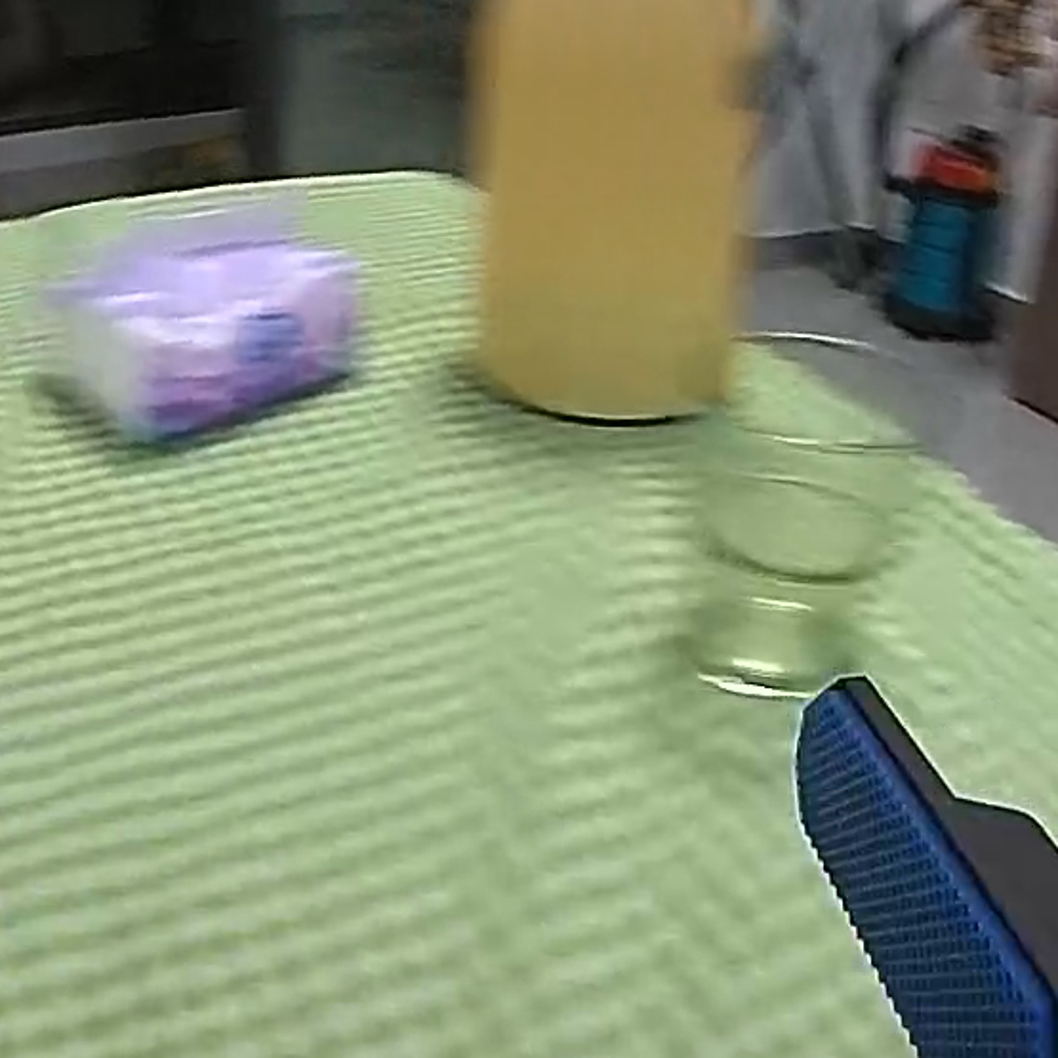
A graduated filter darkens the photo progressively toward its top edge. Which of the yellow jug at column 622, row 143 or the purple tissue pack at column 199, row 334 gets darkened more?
the yellow jug

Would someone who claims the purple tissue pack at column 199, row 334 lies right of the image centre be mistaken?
yes

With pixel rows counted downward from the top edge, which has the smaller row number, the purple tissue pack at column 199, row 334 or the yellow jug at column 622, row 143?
the yellow jug

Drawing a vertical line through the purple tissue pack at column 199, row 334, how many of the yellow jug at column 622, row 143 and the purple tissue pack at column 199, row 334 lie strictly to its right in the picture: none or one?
one

